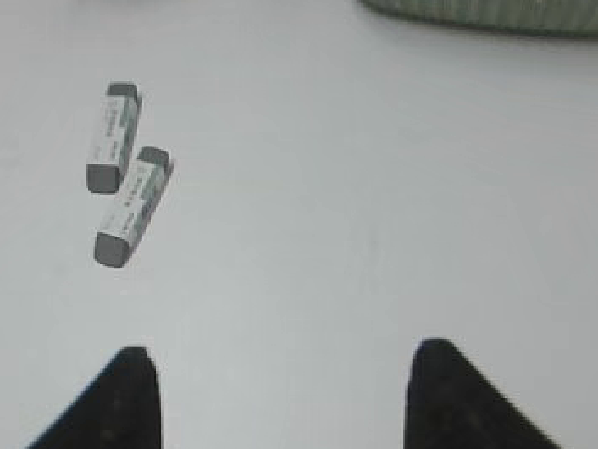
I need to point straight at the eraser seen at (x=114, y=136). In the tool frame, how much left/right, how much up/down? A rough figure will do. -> Move the gripper 8 cm left and 5 cm down.
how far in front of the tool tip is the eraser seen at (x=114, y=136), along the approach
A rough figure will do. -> That'd be 29 cm.
